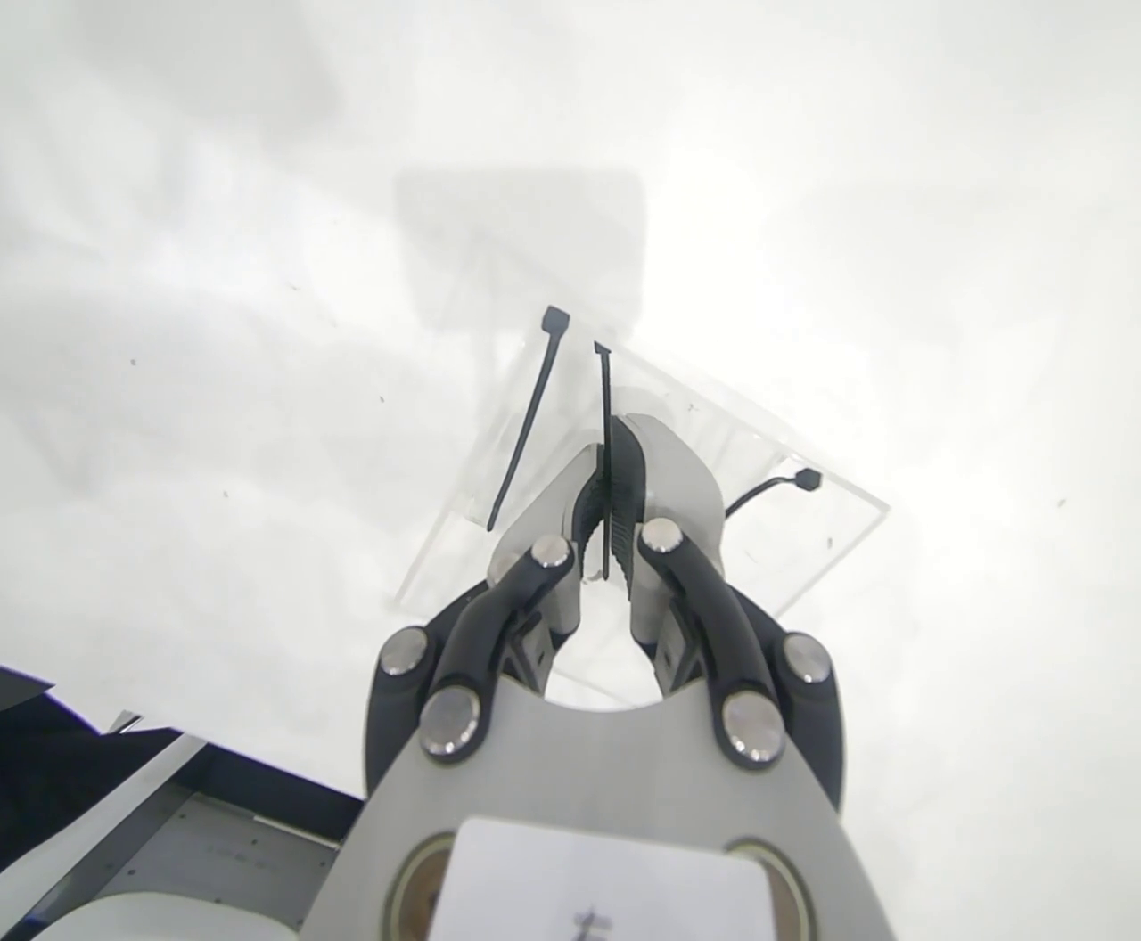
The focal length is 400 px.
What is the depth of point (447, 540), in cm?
15.1
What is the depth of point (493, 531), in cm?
14.9
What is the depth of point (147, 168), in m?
0.10
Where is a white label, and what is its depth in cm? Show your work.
Position in the image: (517, 880)
Edge pixels: (445, 879), (767, 879)
Span in the image = 767 − 445 = 322 px
True span ≈ 3.6 cm
Distance = focal length × true span / span in the image = 400 × 3.6 / 322 = 4.5 cm
